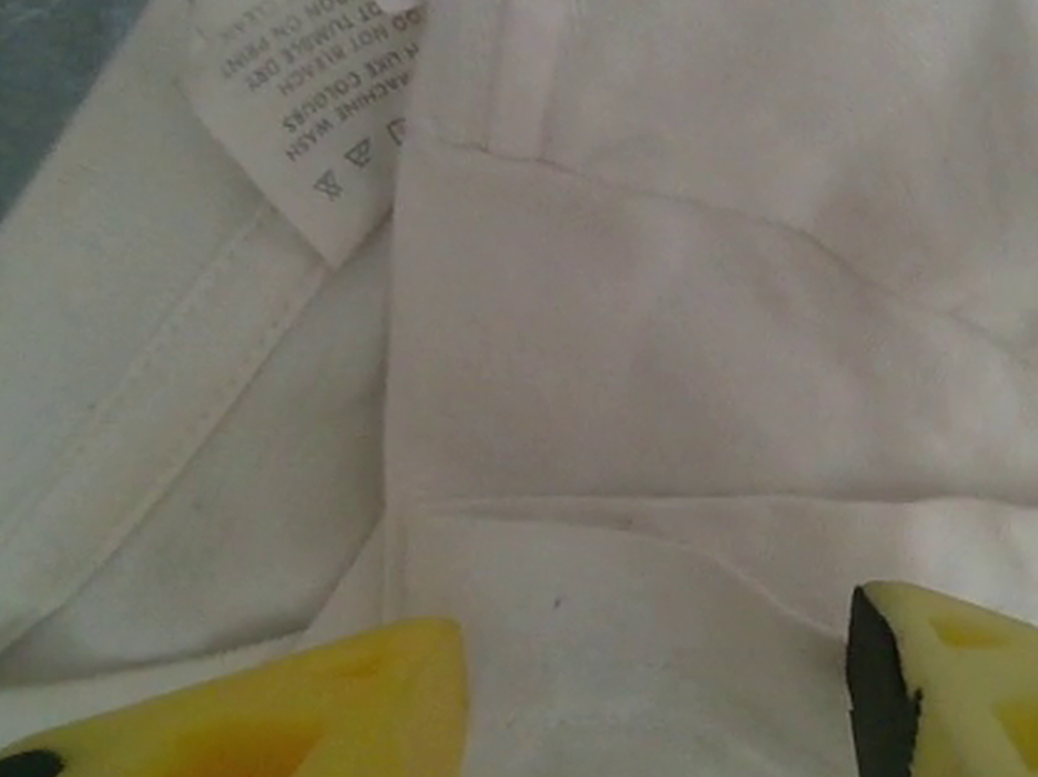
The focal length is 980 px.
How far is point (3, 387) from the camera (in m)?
0.103
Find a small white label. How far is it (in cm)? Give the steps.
Position in the image: (297, 78)
Endpoints: (186, 73), (405, 110)
Size in pixels = sqrt((405 - 186)**2 + (110 - 73)**2) = 222 px
Actual size ~ 2.1 cm
Distance = focal length * actual size / size in pixels = 980 * 2.1 / 222 = 9.3 cm
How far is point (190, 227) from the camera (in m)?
0.103
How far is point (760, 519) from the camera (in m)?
0.110
